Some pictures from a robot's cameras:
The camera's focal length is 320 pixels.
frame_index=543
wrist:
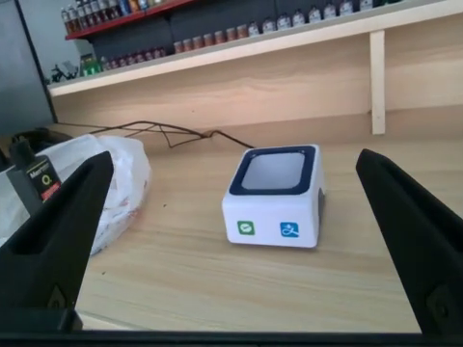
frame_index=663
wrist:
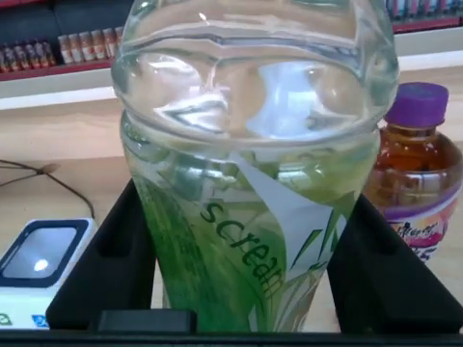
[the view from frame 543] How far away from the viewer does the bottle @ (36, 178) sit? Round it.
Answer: about 20 inches
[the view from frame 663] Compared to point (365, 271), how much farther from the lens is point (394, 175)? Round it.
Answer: about 4 inches
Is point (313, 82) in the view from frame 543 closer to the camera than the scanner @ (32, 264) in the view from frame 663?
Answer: no
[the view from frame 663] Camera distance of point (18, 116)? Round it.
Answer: about 25 inches
